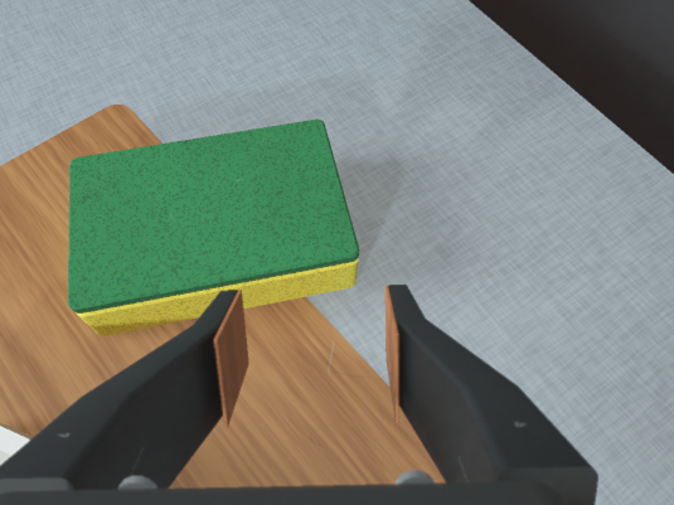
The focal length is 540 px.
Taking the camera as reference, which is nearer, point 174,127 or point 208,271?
point 208,271

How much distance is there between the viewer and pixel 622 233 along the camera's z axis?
0.833 feet

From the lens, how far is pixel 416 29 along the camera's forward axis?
0.319m

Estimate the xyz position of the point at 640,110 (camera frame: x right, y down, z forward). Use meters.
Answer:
(0.266, -0.125, 0.479)

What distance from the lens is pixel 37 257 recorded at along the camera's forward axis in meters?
0.242

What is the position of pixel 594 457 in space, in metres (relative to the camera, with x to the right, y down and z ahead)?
(0.097, 0.078, 0.206)

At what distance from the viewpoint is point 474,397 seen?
89 millimetres

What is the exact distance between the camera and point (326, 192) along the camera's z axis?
8.82 inches

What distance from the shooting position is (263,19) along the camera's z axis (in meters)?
0.321

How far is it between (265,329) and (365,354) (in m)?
0.043

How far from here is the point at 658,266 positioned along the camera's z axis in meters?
0.246

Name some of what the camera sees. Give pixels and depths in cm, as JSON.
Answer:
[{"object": "sponge", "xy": [207, 226], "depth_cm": 21.5}]

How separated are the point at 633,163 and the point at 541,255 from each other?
0.077 meters

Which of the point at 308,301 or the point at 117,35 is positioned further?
the point at 117,35

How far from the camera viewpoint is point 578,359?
0.736 ft

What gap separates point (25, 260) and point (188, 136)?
96mm

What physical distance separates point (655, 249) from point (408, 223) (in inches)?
4.46
